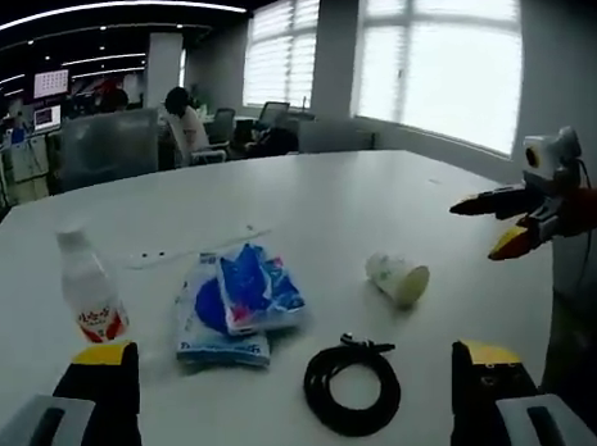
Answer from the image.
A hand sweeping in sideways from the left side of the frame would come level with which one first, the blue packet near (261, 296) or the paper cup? the blue packet
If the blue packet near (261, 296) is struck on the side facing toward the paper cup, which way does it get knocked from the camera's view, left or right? left
